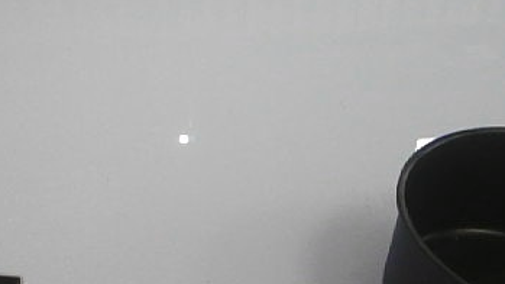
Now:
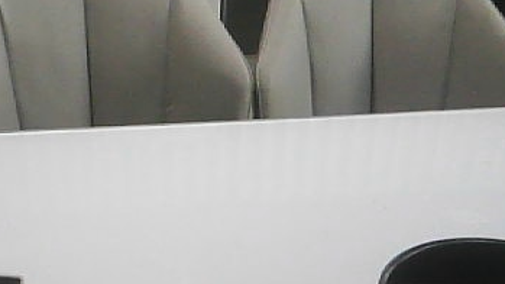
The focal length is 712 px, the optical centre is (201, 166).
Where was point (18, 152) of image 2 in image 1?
[11, 2]
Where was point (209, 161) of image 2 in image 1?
[217, 16]
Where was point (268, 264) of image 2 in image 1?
[278, 139]
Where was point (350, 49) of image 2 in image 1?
out of view
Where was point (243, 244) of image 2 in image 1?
[253, 115]
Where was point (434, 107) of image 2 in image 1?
out of view
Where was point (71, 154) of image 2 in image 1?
[69, 5]
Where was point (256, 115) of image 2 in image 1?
out of view
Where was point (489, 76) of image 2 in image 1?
out of view
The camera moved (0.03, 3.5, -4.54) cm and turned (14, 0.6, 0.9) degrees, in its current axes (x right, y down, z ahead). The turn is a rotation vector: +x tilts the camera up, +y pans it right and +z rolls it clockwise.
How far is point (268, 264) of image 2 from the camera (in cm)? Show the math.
Same point in image 1: (278, 139)
Lens distortion: small
With the camera's turn undone = (278, 139) rotated by (-14, -0.6, -0.9) degrees = (273, 314)
Parallax in y = 314 − 264 = 50 px
Pixels from centre = 314 − 166 = 148 px
Depth = (focal length × move down − pixels from centre × move ahead) / parallax = (712 × 3.5 − 148 × (-4.54)) / 50 = (2492 − (-671.92)) / 50 = 3163.92 / 50 = 63.3 cm
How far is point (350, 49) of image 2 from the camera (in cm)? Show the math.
Same point in image 1: out of view, so can't triangulate
Depth by eye ≈ 122.3 cm
